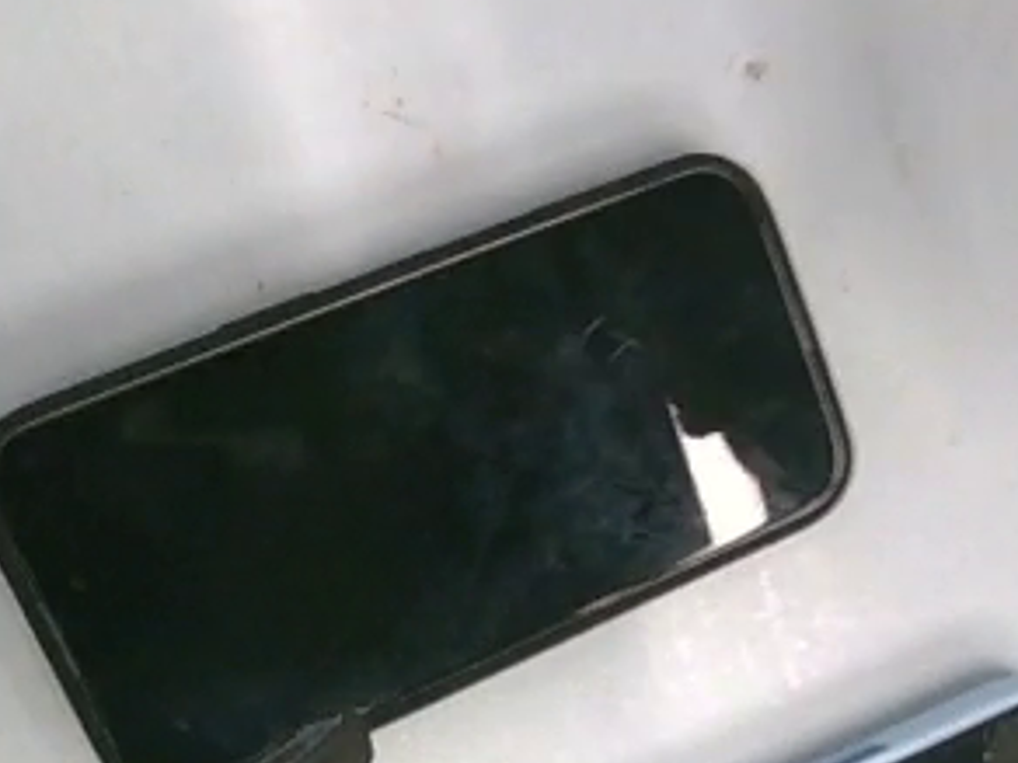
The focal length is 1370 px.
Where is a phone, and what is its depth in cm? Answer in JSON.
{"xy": [416, 472], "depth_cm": 24.8}
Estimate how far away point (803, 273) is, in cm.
27.8
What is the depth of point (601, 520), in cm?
26.0
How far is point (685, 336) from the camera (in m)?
0.26
